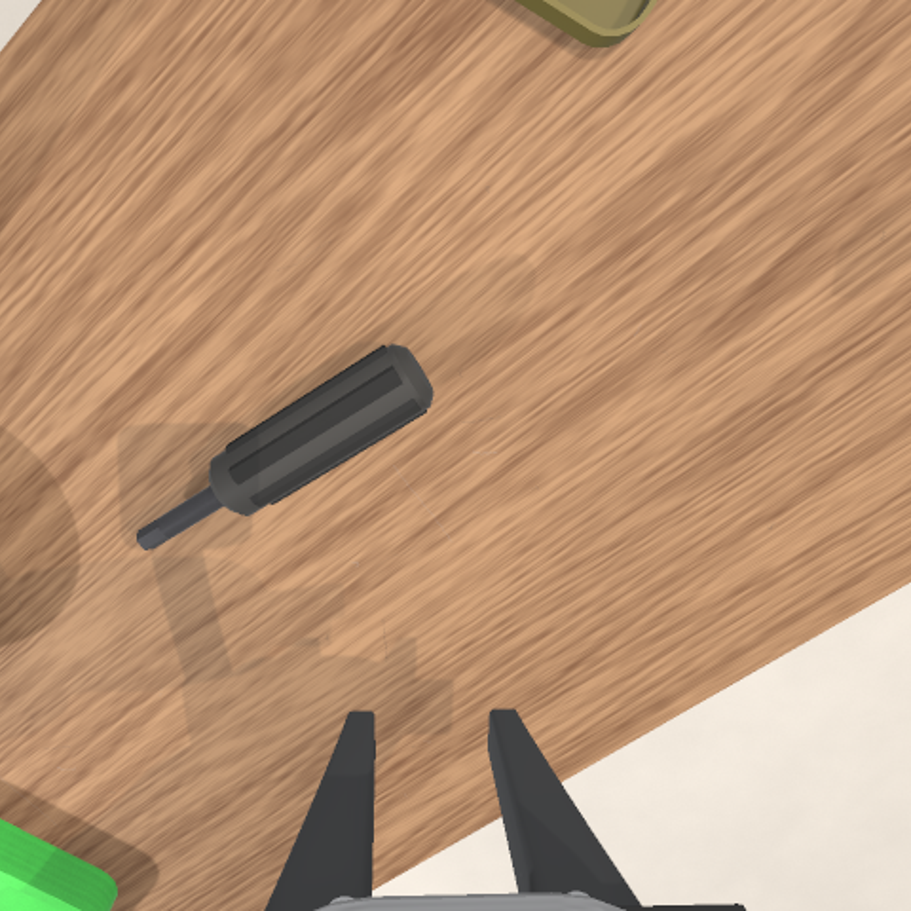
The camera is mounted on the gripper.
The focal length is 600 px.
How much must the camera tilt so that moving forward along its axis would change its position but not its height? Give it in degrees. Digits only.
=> 70
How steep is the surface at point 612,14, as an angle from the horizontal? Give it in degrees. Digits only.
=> 0
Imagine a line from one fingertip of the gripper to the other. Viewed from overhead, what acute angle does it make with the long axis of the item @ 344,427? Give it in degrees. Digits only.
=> 32
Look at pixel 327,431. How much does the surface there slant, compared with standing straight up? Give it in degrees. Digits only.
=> 83
